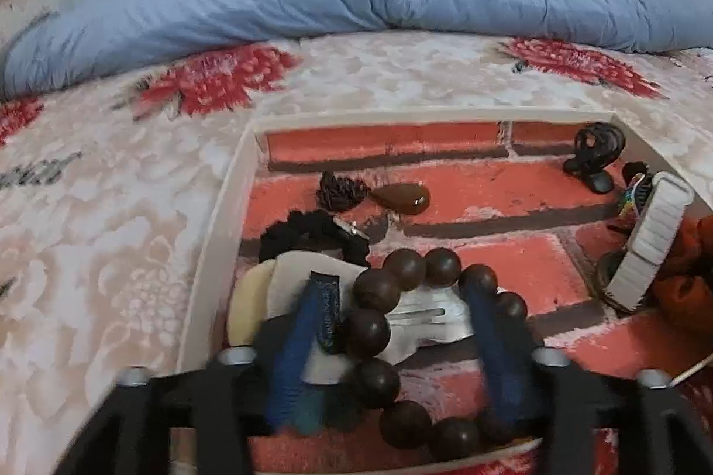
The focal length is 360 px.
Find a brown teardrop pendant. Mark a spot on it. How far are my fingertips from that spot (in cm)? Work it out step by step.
Where the fingertips would meet: at (392, 293), depth ≈ 13.1 cm
Brown teardrop pendant: at (400, 197), depth ≈ 22.7 cm
Forward = object depth - fingertip depth = 22.7 - 13.1 = 9.6 cm
Right of the fingertips ≈ 0.5 cm
Down from the fingertips ≈ -3.6 cm
Distance = √(forward² + right² + down²) = √(9.6² + 0.5² + (-3.6)²) = 10.3 cm
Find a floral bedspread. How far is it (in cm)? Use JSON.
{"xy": [154, 136], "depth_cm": 31.1}
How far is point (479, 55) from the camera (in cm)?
50.0
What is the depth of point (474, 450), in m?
0.099
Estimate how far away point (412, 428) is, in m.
0.105
